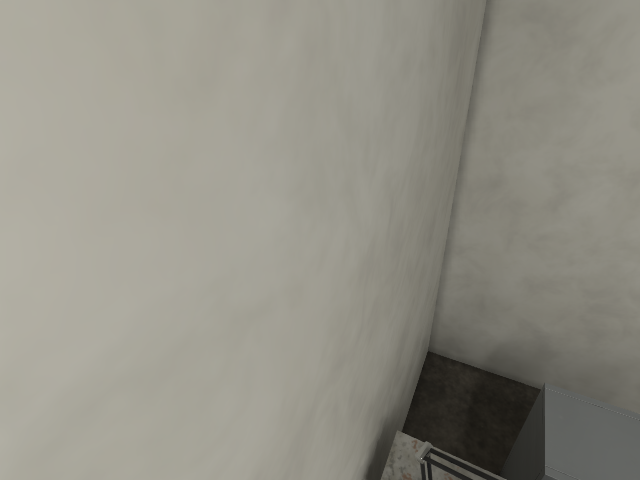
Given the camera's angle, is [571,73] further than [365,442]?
Yes

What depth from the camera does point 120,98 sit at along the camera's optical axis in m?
0.143

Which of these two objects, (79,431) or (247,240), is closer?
(79,431)

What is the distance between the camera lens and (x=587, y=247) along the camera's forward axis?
125.6 cm

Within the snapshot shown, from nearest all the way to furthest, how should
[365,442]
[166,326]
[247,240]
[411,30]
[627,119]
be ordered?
[166,326]
[247,240]
[411,30]
[365,442]
[627,119]

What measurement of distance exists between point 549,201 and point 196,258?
1369mm

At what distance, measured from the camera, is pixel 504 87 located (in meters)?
1.120

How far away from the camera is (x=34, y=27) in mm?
113

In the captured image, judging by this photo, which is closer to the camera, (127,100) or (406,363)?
(127,100)

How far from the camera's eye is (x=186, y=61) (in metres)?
0.167

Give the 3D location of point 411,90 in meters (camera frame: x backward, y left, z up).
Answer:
(-0.523, -0.138, 0.225)

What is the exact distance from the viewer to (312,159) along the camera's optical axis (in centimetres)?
29.7

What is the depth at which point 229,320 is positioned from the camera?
0.241m

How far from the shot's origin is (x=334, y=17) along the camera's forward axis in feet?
0.917

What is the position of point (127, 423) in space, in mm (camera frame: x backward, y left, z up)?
(-182, 100, -96)

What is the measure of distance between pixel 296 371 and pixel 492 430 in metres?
1.593

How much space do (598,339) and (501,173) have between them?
82.1 centimetres

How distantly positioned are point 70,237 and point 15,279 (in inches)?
0.88

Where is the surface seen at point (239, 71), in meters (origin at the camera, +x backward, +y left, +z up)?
(-0.199, 0.046, 0.096)

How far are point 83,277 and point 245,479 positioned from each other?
0.264m

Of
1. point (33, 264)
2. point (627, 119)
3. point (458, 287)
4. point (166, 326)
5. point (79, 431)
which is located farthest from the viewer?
point (458, 287)

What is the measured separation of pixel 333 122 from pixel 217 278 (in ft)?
0.593

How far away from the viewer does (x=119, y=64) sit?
0.457ft
